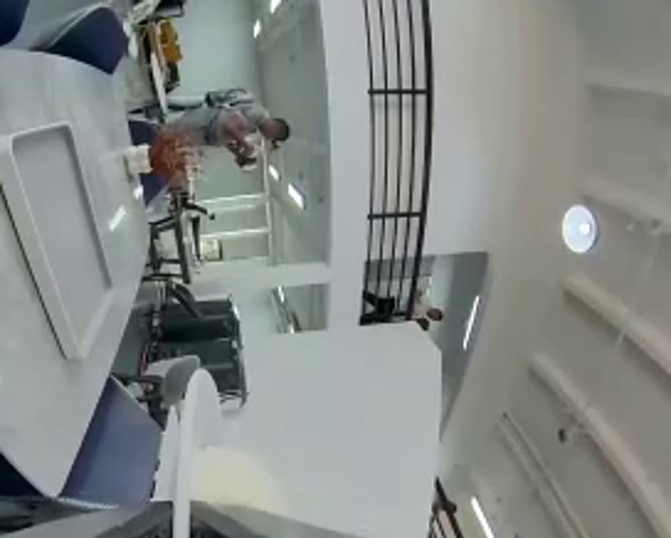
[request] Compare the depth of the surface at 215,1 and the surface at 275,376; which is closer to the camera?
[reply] The surface at 275,376.
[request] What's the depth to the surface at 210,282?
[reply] Approx. 4.49 m.
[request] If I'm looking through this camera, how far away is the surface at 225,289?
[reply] Approx. 4.61 m.
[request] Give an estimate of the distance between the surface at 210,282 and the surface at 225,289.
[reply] Approx. 0.22 m.
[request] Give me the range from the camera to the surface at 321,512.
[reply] Approx. 2.86 m.
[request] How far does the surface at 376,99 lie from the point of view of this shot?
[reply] Approx. 4.45 m.
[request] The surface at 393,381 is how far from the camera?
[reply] Approx. 4.44 m.
